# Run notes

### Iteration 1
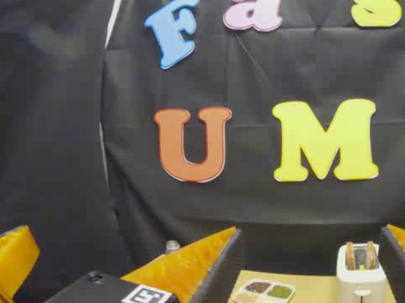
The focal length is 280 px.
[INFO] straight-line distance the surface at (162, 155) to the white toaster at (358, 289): 0.826 m

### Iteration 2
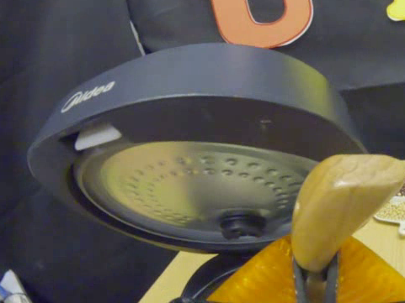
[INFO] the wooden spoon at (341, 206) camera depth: 0.075 m
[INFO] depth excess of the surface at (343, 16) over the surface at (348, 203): 0.423 m
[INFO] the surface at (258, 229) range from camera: 0.208 m

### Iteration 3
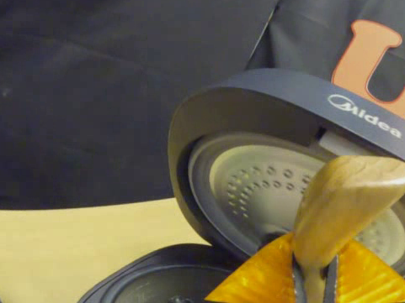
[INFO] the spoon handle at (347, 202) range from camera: 0.073 m
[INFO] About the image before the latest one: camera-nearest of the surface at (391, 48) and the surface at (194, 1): the surface at (391, 48)
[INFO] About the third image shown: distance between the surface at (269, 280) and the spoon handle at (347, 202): 0.050 m

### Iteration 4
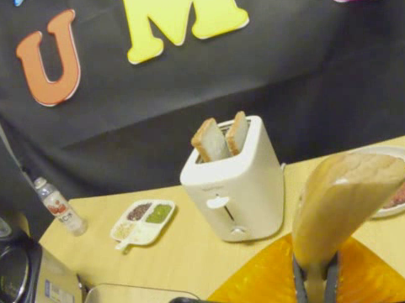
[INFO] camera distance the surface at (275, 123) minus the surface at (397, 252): 0.418 m
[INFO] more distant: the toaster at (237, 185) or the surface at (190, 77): the surface at (190, 77)
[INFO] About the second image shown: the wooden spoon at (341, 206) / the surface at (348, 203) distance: 0.003 m
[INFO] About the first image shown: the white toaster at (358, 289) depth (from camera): 0.460 m
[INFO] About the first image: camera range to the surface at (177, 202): 1.042 m
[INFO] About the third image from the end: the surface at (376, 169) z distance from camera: 0.069 m
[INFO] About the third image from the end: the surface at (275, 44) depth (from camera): 0.613 m
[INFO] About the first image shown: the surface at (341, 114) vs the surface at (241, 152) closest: the surface at (341, 114)
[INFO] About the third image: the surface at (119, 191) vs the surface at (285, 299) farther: the surface at (119, 191)
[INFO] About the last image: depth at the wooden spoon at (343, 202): 0.077 m
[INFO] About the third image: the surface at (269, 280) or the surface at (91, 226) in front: the surface at (269, 280)
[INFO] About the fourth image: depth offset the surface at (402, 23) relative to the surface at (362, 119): -0.163 m
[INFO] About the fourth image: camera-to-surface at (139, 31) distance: 0.685 m
